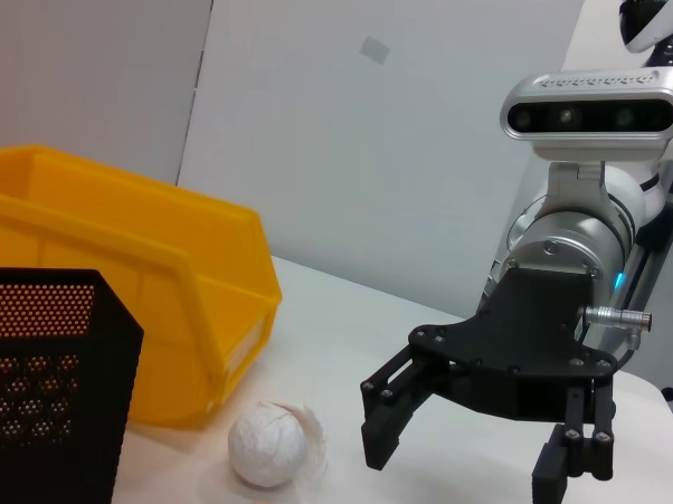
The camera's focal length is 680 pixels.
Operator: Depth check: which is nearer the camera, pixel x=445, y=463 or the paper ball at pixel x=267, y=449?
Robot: paper ball at pixel x=267, y=449
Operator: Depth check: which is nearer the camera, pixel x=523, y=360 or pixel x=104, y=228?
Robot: pixel x=523, y=360
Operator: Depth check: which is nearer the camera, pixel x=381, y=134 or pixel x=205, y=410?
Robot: pixel x=205, y=410
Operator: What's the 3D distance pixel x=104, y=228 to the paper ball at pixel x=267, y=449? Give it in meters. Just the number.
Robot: 0.152
